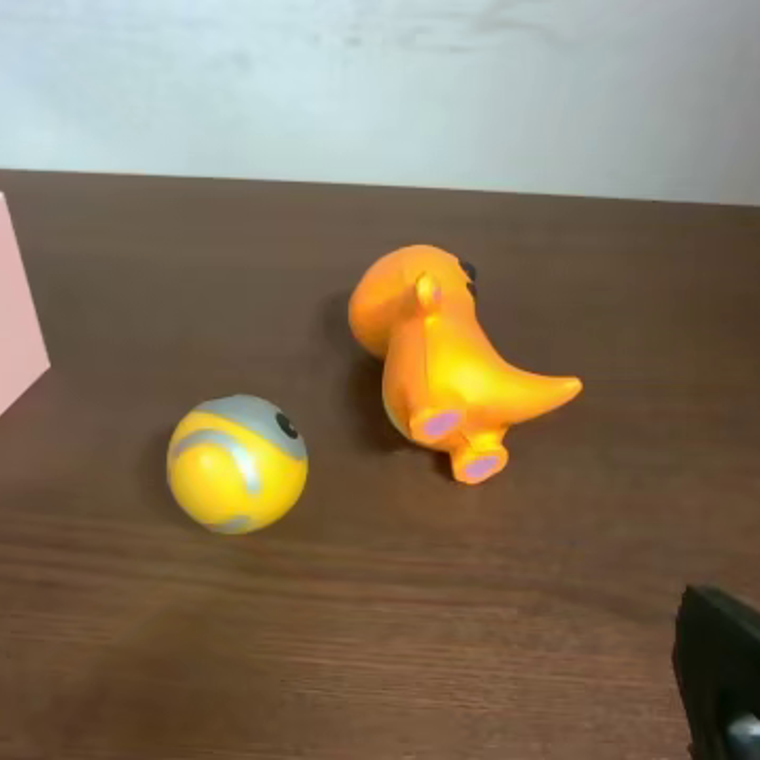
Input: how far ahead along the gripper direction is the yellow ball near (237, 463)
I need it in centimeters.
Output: Looks like 16.6 cm.
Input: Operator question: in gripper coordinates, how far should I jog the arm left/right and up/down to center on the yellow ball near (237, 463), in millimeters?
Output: Go 30 mm to the left and 76 mm down.
